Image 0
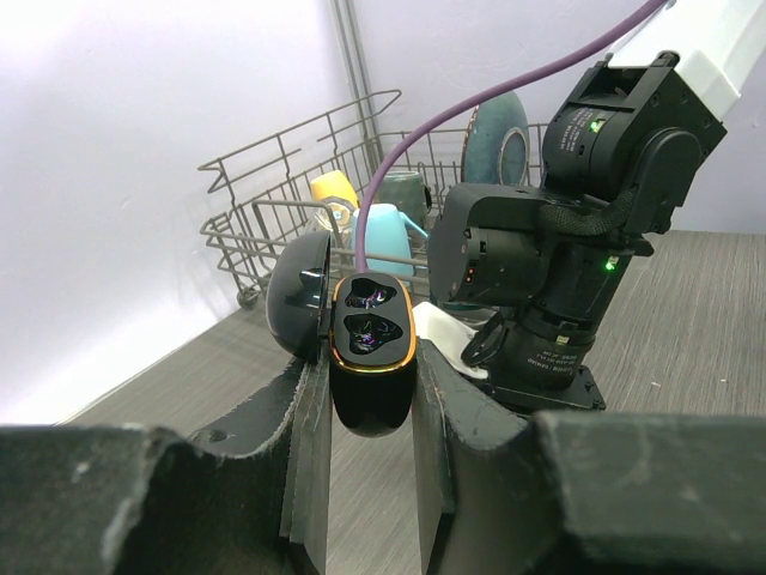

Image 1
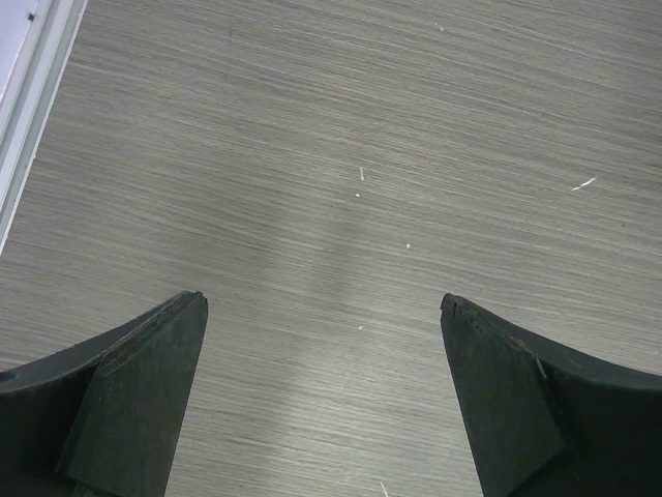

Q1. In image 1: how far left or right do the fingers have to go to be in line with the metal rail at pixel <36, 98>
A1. I'd say 22.4 cm to the left.

